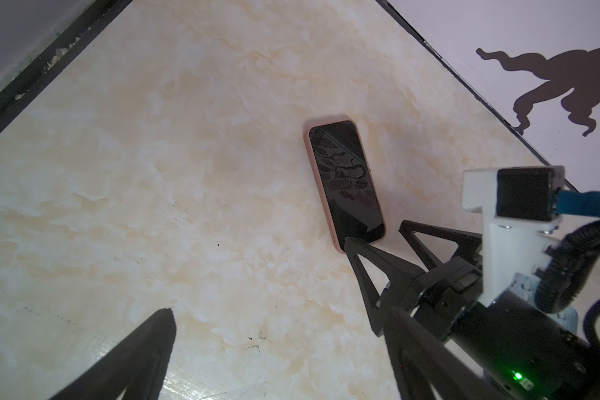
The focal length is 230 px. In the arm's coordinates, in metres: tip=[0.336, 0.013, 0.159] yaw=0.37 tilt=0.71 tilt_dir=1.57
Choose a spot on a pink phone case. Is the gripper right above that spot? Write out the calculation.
Pink phone case: pixel (334, 119)
Going straight down, the gripper lands at: (234, 274)
Offset right in the image ≈ 0.125 m
Offset up in the image ≈ 0.178 m
Image right, in the arm's axes = (cos(yaw), sin(yaw)) = (cos(0.37), sin(0.37)) = (0.932, 0.362)
Image up, in the arm's axes = (-sin(yaw), cos(yaw)) = (-0.362, 0.932)
Move = offset right · image right + offset up · image up = 0.125 · (0.932, 0.362) + 0.178 · (-0.362, 0.932) = (0.052, 0.211) m
New position = tip + move = (0.336, 0.013) + (0.052, 0.211) = (0.388, 0.224) m
Distance to move = √(0.052² + 0.211²) = 0.217 m
Lined up (within 0.02 m)? 0.217 ≥ 0.02, so no
